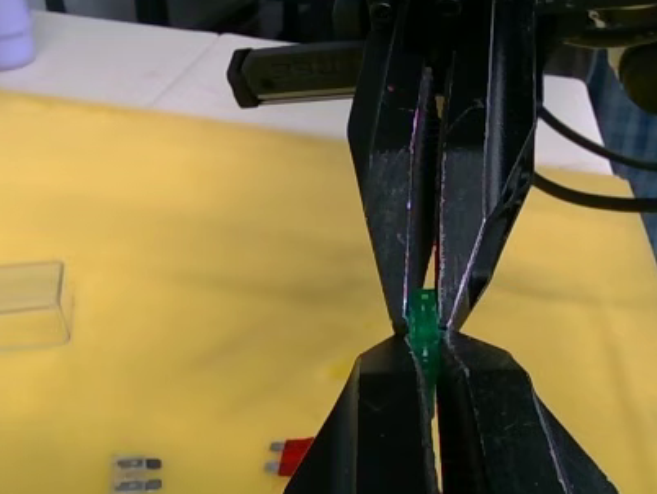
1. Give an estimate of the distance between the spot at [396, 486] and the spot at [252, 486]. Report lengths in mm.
About 199 mm.
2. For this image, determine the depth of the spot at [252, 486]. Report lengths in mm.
I'd say 244 mm.
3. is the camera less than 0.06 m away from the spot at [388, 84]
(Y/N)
N
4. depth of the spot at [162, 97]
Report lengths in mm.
Its depth is about 614 mm.
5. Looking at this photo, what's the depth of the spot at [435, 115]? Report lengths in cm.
Estimated at 11.3 cm.
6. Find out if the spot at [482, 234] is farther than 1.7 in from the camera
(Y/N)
Y
